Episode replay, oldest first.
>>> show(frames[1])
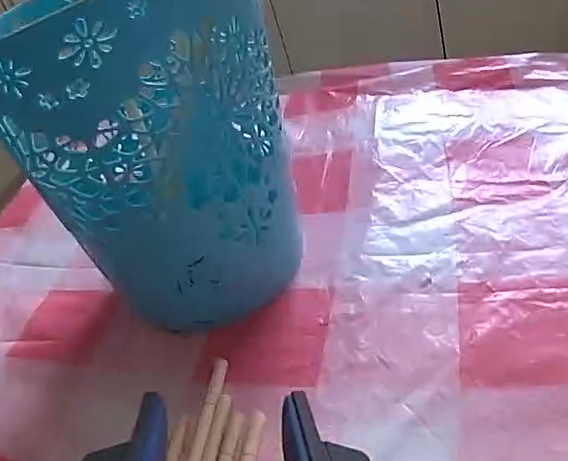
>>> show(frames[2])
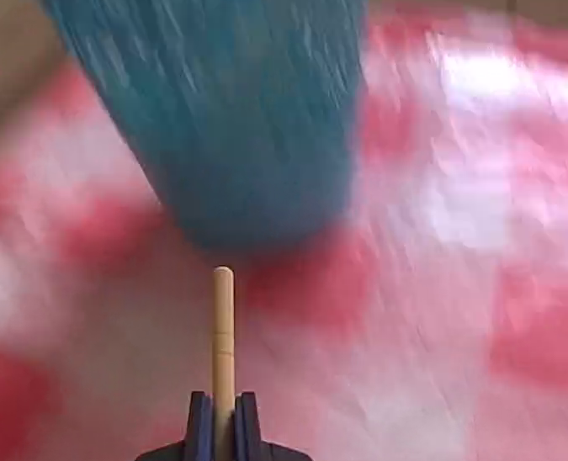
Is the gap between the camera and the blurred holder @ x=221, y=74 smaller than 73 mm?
No.
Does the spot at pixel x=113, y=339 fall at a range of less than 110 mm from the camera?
No.
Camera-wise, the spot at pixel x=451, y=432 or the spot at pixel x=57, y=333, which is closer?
The spot at pixel x=451, y=432.
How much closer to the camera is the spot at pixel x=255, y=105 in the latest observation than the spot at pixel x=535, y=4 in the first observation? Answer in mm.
763 mm.
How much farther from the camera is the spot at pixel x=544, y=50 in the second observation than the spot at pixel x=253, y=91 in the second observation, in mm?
148 mm.
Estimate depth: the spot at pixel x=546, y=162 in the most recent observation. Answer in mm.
259 mm.
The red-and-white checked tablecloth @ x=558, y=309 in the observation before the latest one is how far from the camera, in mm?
196 mm.
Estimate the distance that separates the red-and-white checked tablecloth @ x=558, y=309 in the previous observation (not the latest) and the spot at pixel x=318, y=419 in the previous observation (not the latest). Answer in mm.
111 mm.
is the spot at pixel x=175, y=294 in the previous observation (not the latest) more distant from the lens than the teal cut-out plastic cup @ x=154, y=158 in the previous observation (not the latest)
Yes.
